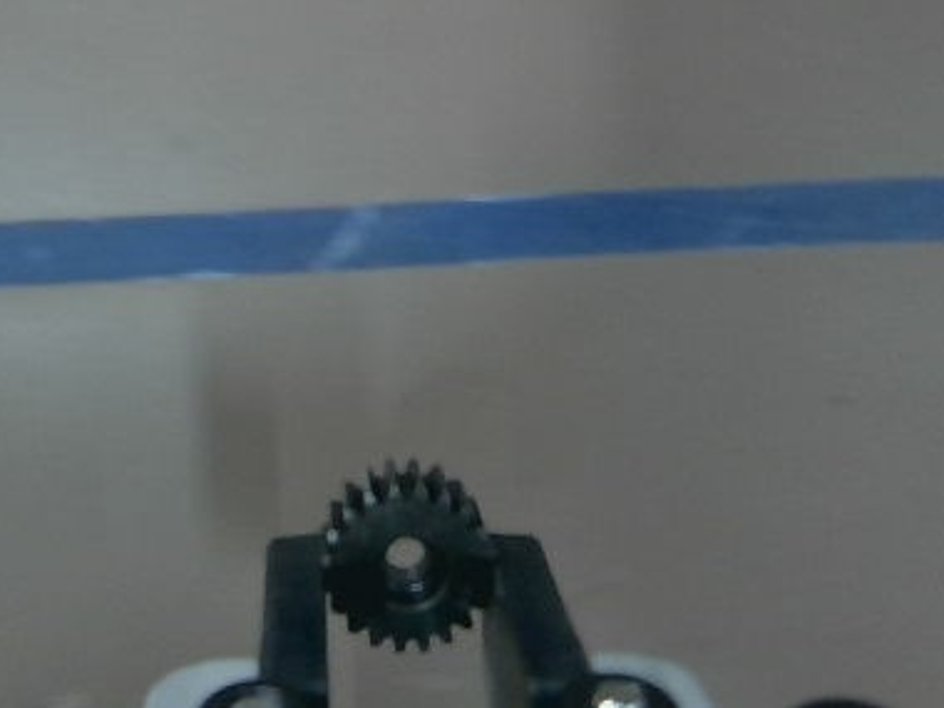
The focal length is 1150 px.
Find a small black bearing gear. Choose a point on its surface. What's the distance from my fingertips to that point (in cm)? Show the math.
Where the fingertips would meet: at (401, 611), depth ~ 16.0 cm
Small black bearing gear: at (408, 547), depth ~ 15.3 cm
Forward = object depth - fingertip depth = 15.3 - 16.0 = -0.7 cm
Right of the fingertips ~ 0.0 cm
Down from the fingertips ~ -1.1 cm
Total distance = sqrt(forward**2 + right**2 + down**2) = sqrt((-0.7)**2 + 0.0**2 + (-1.1)**2) = 1.3 cm
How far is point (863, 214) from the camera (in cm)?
18.2
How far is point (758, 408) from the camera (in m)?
0.185
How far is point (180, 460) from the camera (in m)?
0.185
